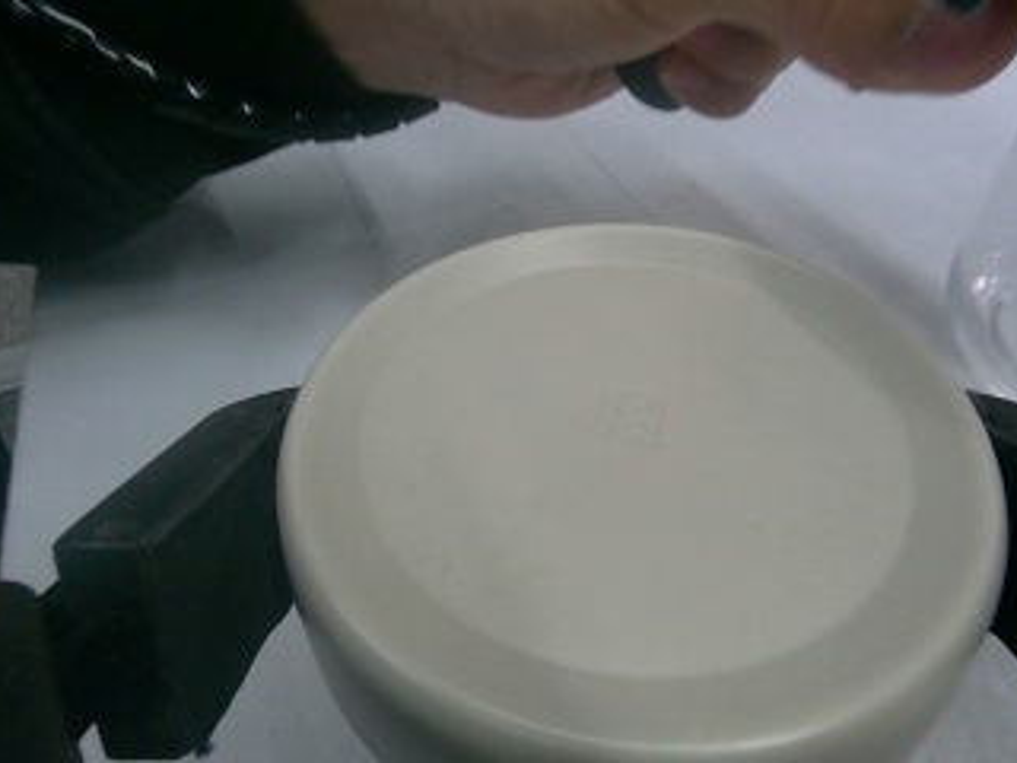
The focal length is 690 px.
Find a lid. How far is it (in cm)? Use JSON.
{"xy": [630, 478], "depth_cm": 7.1}
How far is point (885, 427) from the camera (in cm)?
7.5
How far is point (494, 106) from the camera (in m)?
0.18
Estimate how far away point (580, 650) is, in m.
0.06
